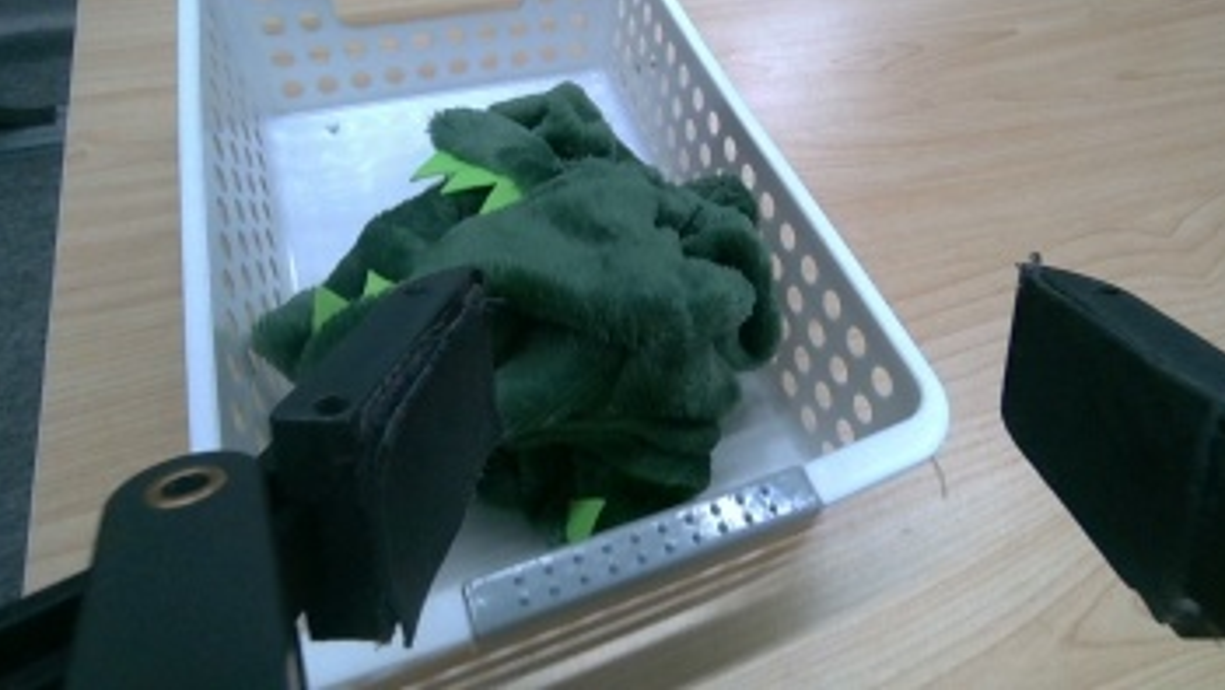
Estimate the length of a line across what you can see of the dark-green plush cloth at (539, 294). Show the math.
True span ~ 11.3 cm
Edges: (400, 208), (727, 411)
Span in the image = sqrt((727 - 400)**2 + (411 - 208)**2) = 385 px
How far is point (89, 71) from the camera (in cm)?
33.5
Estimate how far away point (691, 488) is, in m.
0.22
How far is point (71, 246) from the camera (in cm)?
27.8
